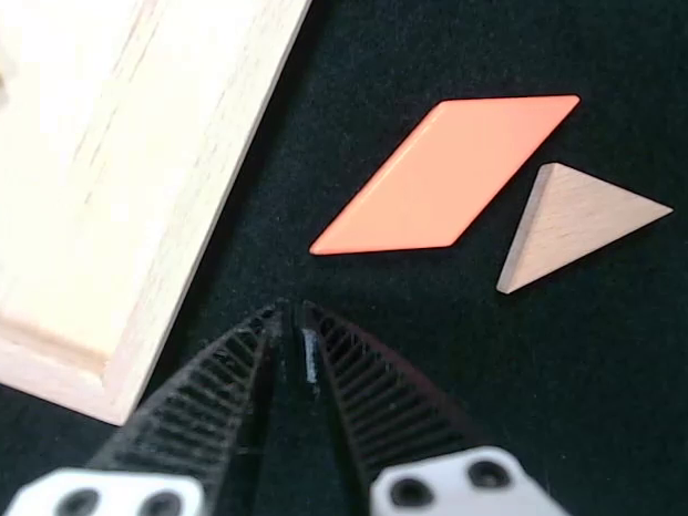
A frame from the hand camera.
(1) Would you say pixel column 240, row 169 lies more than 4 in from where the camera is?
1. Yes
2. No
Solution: 1
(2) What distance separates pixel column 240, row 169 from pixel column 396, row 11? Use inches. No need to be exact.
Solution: 2 in.
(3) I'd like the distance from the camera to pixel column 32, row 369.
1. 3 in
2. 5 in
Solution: 2
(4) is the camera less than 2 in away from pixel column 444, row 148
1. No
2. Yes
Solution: 1
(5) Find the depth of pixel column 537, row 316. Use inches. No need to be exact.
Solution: 6 in.
